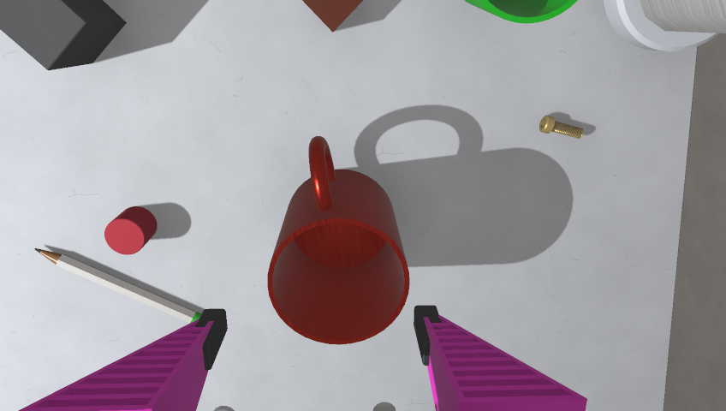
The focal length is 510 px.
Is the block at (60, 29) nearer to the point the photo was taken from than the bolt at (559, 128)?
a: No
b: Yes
b
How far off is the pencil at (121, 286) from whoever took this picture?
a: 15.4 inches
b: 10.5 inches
a
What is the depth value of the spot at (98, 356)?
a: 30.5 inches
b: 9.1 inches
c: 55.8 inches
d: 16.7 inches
d
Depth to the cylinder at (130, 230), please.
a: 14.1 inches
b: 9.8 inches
a
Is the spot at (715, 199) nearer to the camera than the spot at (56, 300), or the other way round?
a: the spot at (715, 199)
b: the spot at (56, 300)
b
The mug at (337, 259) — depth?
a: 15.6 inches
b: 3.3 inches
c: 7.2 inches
a
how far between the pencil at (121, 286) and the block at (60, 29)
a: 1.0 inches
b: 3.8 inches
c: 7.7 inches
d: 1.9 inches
c
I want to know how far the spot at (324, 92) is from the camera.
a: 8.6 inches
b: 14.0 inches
b
